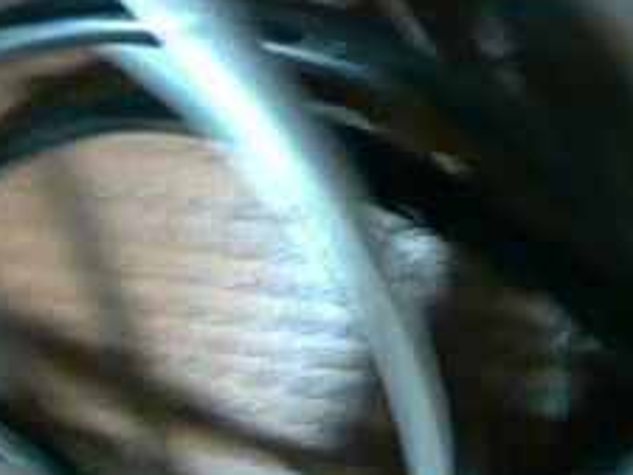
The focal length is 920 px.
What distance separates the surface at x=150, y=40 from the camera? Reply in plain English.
In camera coordinates, the surface at x=150, y=40 has a depth of 8.4 cm.

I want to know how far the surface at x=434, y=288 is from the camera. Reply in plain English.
The picture puts the surface at x=434, y=288 at a depth of 8.3 cm.

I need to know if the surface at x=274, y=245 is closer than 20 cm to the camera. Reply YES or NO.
YES.

